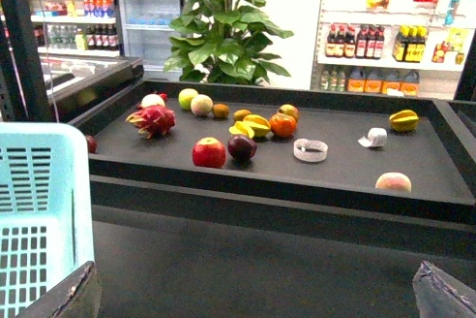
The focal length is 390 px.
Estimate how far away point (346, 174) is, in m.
1.010
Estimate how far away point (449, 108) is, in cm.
123.7
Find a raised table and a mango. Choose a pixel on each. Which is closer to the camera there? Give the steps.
Raised table: pixel (334, 171), depth ≈ 102.6 cm
Mango: pixel (393, 183), depth ≈ 88.8 cm
Depths: 88.8 < 102.6
Closer to the camera: mango
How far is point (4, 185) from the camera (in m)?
0.525
